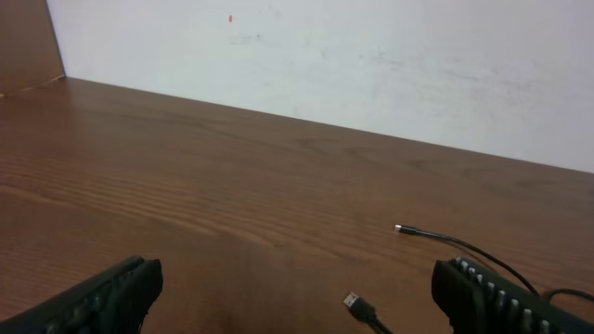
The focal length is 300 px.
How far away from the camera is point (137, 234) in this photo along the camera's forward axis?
309 millimetres

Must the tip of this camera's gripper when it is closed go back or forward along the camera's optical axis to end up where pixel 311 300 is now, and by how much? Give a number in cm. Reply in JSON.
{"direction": "forward", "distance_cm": 18.0}

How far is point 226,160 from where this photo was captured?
1.479ft

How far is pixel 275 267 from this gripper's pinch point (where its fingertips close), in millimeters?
216

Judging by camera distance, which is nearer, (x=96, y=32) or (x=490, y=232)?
(x=490, y=232)

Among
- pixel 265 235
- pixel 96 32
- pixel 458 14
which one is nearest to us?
pixel 265 235

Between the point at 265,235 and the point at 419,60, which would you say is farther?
the point at 419,60

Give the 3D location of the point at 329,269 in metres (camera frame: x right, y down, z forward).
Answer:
(0.030, 0.104, 0.307)

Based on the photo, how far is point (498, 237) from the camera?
39.1cm

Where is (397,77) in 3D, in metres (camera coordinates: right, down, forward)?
(0.183, -0.167, 0.559)

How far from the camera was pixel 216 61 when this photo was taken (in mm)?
584

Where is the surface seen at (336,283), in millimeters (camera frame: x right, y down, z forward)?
(36, 113, 294)

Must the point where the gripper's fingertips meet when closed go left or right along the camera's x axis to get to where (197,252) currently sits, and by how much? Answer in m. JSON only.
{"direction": "left", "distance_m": 0.101}

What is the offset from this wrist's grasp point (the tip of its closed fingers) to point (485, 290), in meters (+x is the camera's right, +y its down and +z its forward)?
(0.046, -0.004, -0.022)

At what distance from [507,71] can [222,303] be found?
591mm

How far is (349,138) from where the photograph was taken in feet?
1.890

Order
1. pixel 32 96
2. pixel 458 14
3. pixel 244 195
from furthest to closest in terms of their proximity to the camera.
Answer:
pixel 32 96 > pixel 458 14 > pixel 244 195

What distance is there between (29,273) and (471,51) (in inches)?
26.14

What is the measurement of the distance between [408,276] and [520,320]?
0.902 feet

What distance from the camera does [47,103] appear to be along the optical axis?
0.518m

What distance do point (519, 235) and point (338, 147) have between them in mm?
294

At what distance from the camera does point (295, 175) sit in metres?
0.444

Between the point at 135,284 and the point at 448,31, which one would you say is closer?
the point at 135,284

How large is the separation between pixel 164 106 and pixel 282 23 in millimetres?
271

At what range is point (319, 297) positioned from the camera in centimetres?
27.8

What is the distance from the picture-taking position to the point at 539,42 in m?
0.505

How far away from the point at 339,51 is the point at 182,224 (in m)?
0.404
